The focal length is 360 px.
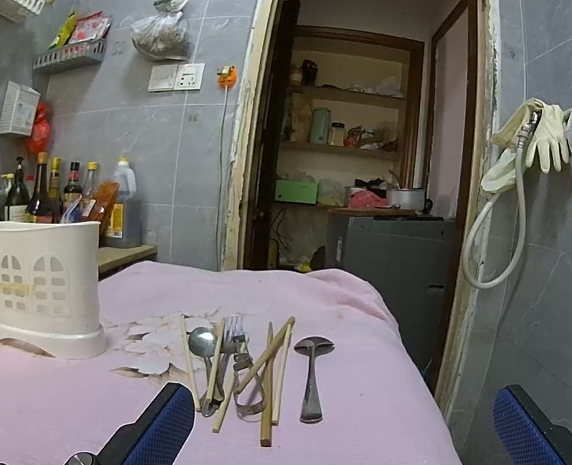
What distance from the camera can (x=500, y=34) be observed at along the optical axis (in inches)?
35.00

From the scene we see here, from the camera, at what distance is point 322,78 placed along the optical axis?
2.260m

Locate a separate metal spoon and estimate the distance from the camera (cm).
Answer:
[313,371], 31.0 cm

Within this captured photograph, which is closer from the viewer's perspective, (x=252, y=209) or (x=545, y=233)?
(x=545, y=233)

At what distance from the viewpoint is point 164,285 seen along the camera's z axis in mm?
572

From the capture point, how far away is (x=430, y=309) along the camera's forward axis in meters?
1.360

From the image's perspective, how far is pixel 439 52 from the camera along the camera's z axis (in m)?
1.868

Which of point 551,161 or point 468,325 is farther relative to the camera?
point 468,325

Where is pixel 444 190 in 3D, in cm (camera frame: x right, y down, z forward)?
(79.7, -23.0, 169.6)

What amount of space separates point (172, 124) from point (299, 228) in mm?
1443

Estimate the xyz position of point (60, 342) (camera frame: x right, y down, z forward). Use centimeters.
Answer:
(-23.2, 9.8, 29.5)

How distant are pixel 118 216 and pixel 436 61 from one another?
1.994m

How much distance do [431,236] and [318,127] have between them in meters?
1.206

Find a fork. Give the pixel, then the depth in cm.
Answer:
(232, 339), 38.4 cm

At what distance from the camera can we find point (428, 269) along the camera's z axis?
4.427 feet

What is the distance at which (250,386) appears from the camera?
0.285 meters

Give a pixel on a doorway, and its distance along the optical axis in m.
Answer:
(373, 127), 2.280 m

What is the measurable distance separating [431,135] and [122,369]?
2087mm

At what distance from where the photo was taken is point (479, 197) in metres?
0.952

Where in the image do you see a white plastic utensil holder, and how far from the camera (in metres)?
[42,290], 0.292 metres

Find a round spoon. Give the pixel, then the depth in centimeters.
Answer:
(202, 342), 36.3 centimeters

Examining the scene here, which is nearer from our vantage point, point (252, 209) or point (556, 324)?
point (556, 324)
